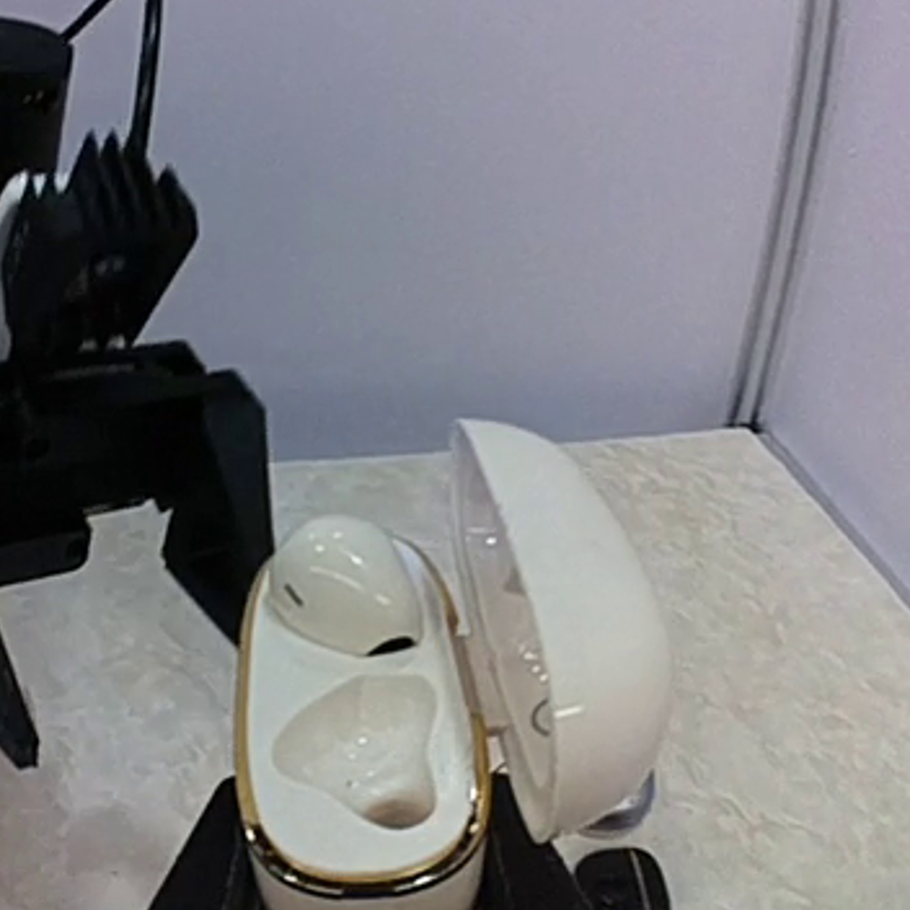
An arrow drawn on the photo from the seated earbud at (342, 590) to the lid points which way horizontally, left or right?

right

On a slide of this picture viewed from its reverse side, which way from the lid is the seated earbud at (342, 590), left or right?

right

